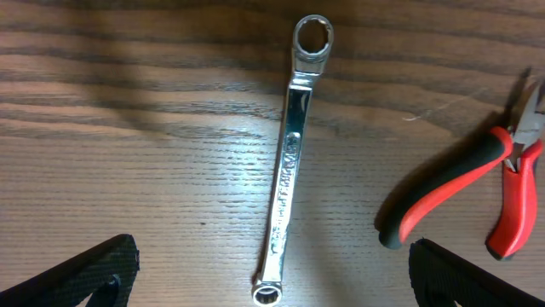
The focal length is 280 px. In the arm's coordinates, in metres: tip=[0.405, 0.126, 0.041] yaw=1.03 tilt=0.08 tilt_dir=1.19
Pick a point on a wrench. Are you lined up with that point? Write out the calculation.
Wrench: pixel (307, 60)
Spot straight below the gripper: (264, 176)
Gap right in the image ≈ 0.015 m
Gap up in the image ≈ 0.058 m
Image right, in the arm's axes = (cos(yaw), sin(yaw)) = (cos(1.03), sin(1.03)) = (0.515, 0.857)
Image up, in the arm's axes = (-sin(yaw), cos(yaw)) = (-0.857, 0.515)
Move = gap right * image right + gap up * image up = 0.015 * (0.515, 0.857) + 0.058 * (-0.857, 0.515) = (-0.042, 0.043) m
Target = tip + move = (0.405, 0.126) + (-0.042, 0.043) = (0.363, 0.169) m
Length of the move = sqrt((-0.042)^2 + 0.043^2) = 0.060 m
Lined up (within 0.02 m)? 0.060 >= 0.02, so no
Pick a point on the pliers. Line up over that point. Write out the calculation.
Pliers: pixel (512, 145)
Spot straight below the gripper: (264, 176)
Gap right in the image ≈ 0.117 m
Gap up in the image ≈ 0.021 m
Image right, in the arm's axes = (cos(yaw), sin(yaw)) = (cos(1.03), sin(1.03)) = (0.515, 0.857)
Image up, in the arm's axes = (-sin(yaw), cos(yaw)) = (-0.857, 0.515)
Move = gap right * image right + gap up * image up = 0.117 * (0.515, 0.857) + 0.021 * (-0.857, 0.515) = (0.042, 0.111) m
Target = tip + move = (0.405, 0.126) + (0.042, 0.111) = (0.447, 0.237) m
Length of the move = sqrt(0.042^2 + 0.111^2) = 0.119 m
Lined up already (within 0.02 m)? 0.119 >= 0.02, so no
